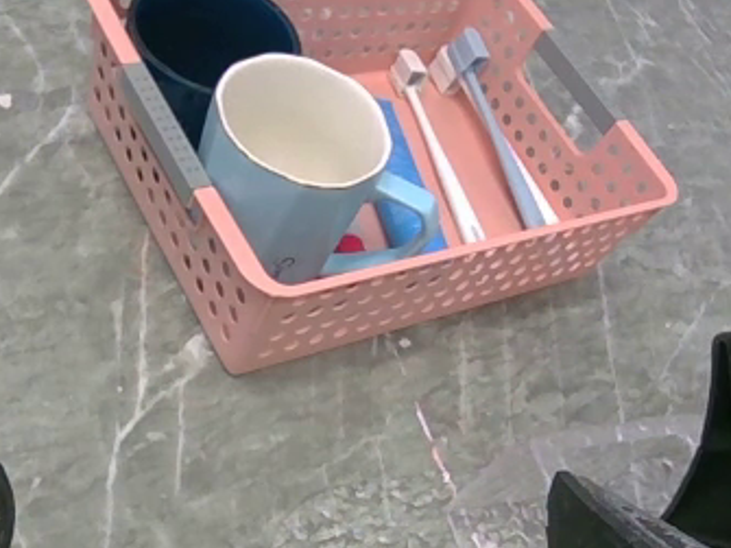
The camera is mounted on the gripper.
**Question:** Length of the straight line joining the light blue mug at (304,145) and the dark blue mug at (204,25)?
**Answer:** roughly 11.0 centimetres

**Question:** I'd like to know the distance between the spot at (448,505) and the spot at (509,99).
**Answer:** roughly 29.7 centimetres

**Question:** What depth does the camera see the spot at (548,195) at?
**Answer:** roughly 63.4 centimetres

